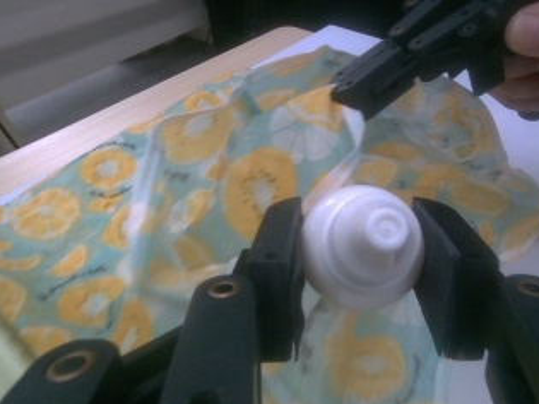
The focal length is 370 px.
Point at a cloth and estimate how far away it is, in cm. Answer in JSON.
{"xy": [86, 259], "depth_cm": 27.7}
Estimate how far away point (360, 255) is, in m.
0.082
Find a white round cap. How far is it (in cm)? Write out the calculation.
Pixel: (360, 228)
Endpoints: (361, 185), (361, 310)
Size in pixels = 310 - 185 = 125 px
True size: about 3.0 cm
Depth = focal length * true size / size in pixels = 370 * 3.0 / 125 = 8.9 cm
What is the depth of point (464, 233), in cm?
8.3
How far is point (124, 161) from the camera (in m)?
0.349
